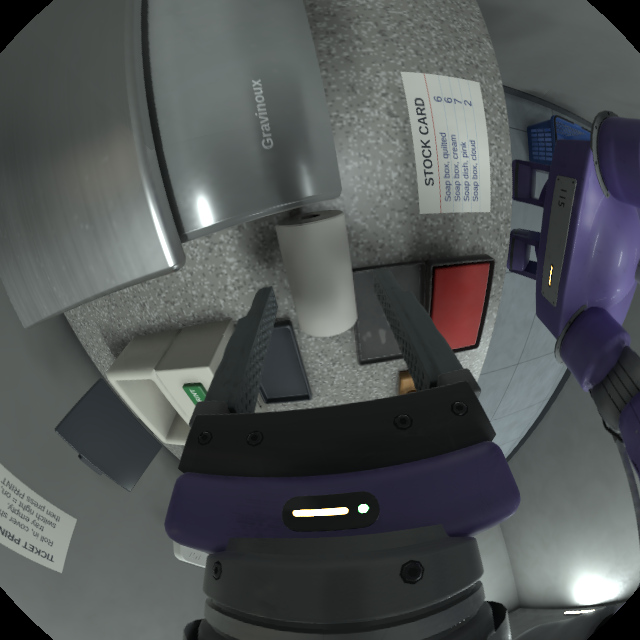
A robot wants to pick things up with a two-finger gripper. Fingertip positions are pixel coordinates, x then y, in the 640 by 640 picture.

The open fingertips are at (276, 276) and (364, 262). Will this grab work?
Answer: Yes

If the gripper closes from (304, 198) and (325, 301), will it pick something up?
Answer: No

